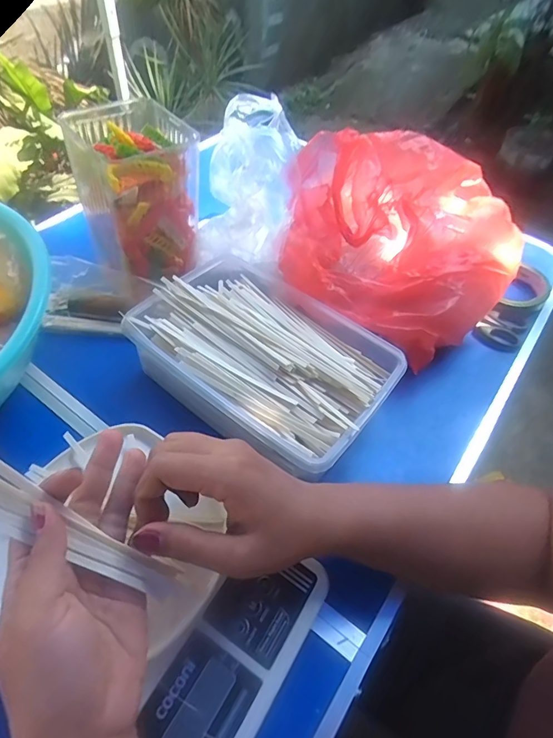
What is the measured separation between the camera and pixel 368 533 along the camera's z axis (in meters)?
0.299

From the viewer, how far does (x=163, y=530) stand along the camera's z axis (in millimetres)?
250

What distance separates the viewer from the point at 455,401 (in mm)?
456

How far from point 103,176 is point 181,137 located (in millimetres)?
97

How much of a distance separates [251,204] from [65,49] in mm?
1558

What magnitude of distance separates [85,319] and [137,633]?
0.334 meters

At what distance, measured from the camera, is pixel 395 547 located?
30.7 cm

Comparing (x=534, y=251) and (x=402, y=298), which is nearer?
(x=402, y=298)

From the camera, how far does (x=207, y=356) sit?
39.2 centimetres

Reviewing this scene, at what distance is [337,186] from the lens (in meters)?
0.494

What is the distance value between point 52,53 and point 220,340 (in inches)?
66.39

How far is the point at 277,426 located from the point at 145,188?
256 millimetres

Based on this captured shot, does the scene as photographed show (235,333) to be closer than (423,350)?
Yes

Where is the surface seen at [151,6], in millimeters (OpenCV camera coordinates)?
(-433, -1252, 1516)

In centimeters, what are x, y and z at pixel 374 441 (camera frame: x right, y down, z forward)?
(9.7, 7.2, 43.4)

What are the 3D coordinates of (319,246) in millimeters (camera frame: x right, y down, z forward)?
(46, -133, 475)

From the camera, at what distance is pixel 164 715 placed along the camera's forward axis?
27.0 centimetres

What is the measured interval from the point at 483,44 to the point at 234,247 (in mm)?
2465

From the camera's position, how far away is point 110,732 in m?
0.210

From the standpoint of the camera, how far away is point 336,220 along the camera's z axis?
503 millimetres

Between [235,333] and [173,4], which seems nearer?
[235,333]

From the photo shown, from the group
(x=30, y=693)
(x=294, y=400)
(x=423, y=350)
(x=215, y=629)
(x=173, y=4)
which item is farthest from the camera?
(x=173, y=4)

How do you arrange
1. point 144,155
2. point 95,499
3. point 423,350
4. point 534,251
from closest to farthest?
point 95,499 < point 144,155 < point 423,350 < point 534,251
